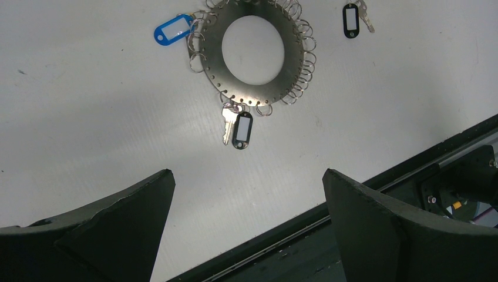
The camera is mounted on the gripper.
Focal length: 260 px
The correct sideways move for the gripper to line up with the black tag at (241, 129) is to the left.
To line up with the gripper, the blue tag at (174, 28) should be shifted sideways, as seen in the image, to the right.
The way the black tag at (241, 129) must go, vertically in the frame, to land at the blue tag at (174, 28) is up.
